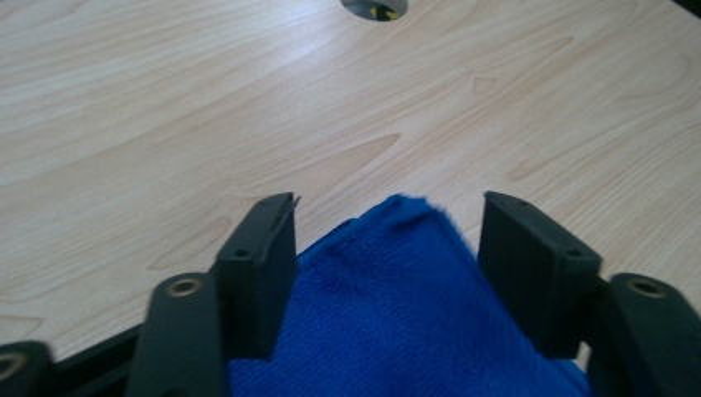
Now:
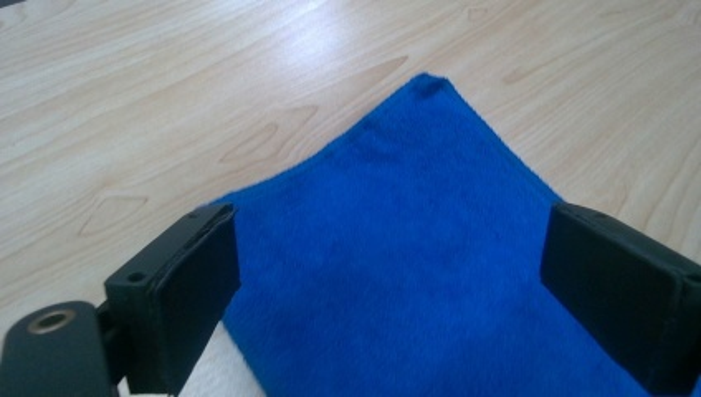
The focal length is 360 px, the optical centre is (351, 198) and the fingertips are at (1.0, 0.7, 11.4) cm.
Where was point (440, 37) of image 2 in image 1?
[440, 111]
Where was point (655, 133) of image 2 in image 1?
[673, 260]
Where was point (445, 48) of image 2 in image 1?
[444, 127]
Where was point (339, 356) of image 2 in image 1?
out of view
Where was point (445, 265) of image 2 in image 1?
out of view
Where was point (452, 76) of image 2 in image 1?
[447, 171]
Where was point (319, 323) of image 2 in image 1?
out of view
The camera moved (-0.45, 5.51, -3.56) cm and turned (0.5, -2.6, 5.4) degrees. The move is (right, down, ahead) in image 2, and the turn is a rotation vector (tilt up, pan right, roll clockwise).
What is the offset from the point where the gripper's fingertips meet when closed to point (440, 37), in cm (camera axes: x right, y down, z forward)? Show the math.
Same point in image 1: (440, 111)
Lens distortion: small
Without the rotation = (440, 111) rotated by (-0.5, 2.6, -5.4) degrees = (449, 104)
Shift in y = 104 - 37 = 67 px
Pixels from centre = 104 - 198 = -94 px
Depth = (focal length × move down - pixels from centre × move ahead) / shift = (360 × 5.51 - (-94) × (-3.56)) / 67 = (1983.6 - 334.64) / 67 = 1648.96 / 67 = 24.6 cm
Right of the camera ≈ 6.1 cm
Down from the camera ≈ -11.1 cm
Offset = (right, down, depth) - fingertips = (6.1, -11.1, 24.6) - (1.0, 0.7, 11.4) = (5.1, -11.8, 13.2) cm
Would closing now pinch that exact spot? no
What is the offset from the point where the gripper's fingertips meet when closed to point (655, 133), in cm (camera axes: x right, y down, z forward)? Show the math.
Same point in image 1: (673, 260)
Lens distortion: small
Without the rotation = (673, 260) rotated by (-0.5, 2.6, -5.4) degrees = (709, 233)
Shift in y = 233 - 133 = 100 px
Pixels from centre = 233 - 198 = 35 px
Depth = (focal length × move down - pixels from centre × move ahead) / shift = (360 × 5.51 - 35 × (-3.56)) / 100 = (1983.6 - (-124.6)) / 100 = 2108.2 / 100 = 21.1 cm
Right of the camera ≈ 18.1 cm
Down from the camera ≈ -3.9 cm
Offset = (right, down, depth) - fingertips = (18.1, -3.9, 21.1) - (1.0, 0.7, 11.4) = (17.1, -4.6, 9.7) cm
Would closing now pinch that exact spot? no
